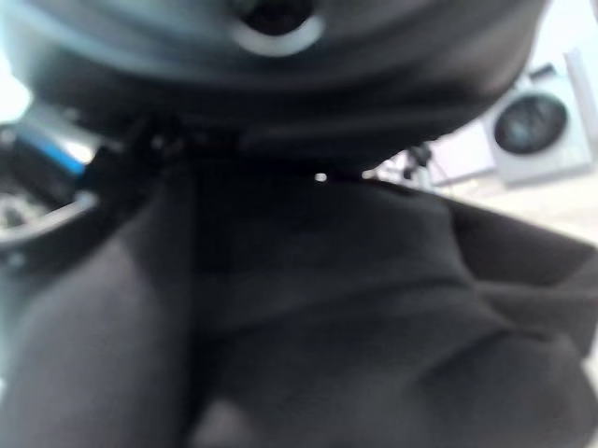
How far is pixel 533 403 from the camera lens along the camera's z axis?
65mm

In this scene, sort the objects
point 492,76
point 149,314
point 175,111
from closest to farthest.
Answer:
1. point 175,111
2. point 149,314
3. point 492,76

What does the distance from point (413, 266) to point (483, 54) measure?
89 mm

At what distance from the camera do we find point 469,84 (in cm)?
11.8

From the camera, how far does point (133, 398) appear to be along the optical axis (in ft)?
0.319

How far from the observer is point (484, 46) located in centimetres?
10.3

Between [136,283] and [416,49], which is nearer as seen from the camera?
[136,283]

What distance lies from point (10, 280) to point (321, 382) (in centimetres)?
12.6

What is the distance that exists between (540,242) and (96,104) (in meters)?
0.151

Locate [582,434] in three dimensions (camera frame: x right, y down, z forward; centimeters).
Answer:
(10.8, 7.6, 10.2)

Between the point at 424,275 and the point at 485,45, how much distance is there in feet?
0.312

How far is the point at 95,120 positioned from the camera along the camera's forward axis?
6.3cm

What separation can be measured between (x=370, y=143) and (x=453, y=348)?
10.4 cm

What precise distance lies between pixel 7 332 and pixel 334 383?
10.5 cm

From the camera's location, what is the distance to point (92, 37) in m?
0.060

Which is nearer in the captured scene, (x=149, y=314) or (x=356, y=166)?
(x=149, y=314)

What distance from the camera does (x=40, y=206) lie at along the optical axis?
0.260 ft

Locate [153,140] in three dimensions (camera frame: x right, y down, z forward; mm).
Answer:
(-33, -21, 65)

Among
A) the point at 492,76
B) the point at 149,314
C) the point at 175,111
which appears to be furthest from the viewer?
the point at 492,76

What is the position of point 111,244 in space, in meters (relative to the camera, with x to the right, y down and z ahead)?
(-0.044, 0.003, 0.066)

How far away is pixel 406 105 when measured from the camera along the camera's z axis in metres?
0.121

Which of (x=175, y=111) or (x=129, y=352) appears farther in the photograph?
(x=129, y=352)

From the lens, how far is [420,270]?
132 millimetres
